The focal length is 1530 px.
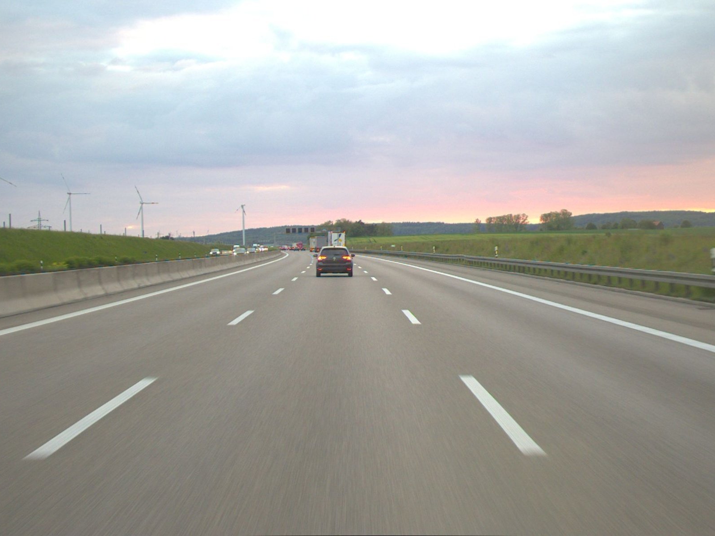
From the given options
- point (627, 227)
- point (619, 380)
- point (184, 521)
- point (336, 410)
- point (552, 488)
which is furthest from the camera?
point (627, 227)

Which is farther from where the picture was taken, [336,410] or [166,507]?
[336,410]

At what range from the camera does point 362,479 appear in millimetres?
9681

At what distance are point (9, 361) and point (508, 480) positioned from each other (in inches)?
418

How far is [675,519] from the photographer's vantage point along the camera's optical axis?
8292mm

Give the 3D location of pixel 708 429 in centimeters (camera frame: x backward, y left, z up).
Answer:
(-1226, -282, -128)

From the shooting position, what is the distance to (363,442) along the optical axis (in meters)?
11.4

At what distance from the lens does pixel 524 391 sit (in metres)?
15.2

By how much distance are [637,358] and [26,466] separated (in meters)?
11.0

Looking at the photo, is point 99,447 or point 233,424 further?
point 233,424

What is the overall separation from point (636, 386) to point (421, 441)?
4960 mm

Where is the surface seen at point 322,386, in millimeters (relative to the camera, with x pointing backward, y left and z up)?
(-15755, 360, -1213)

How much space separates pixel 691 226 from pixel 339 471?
170 feet

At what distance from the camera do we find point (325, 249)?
69.9 metres

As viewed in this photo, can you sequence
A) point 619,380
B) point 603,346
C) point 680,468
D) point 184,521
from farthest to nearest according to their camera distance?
point 603,346, point 619,380, point 680,468, point 184,521

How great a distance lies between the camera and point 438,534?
786 cm

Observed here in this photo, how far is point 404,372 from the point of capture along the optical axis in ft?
57.5

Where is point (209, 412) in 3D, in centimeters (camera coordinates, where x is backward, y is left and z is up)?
(-1345, 130, -126)

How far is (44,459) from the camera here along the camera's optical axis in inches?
417

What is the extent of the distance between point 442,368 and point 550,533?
9.90m

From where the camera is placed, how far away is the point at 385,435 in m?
11.8

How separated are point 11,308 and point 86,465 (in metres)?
20.9
